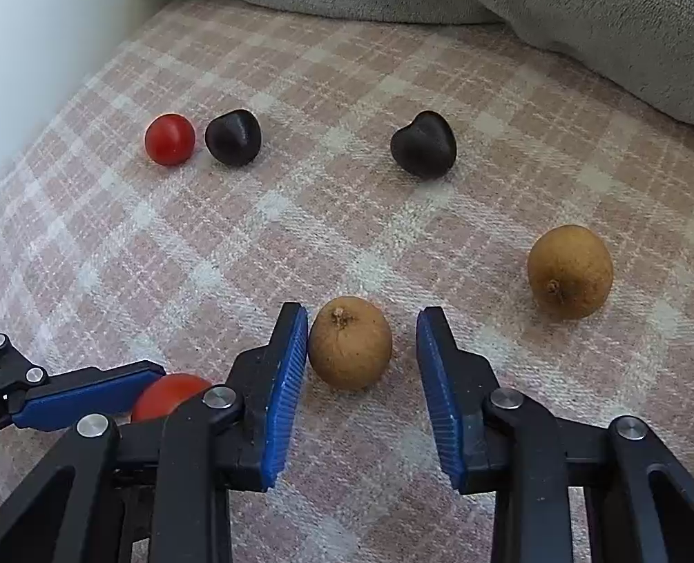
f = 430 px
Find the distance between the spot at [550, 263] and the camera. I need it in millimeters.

110

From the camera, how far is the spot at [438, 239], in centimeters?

14.5

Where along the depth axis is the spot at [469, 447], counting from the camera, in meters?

0.074

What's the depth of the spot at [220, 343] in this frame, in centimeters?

14.8

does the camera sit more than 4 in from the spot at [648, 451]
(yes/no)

No

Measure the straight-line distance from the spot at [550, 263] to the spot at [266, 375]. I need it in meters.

0.080

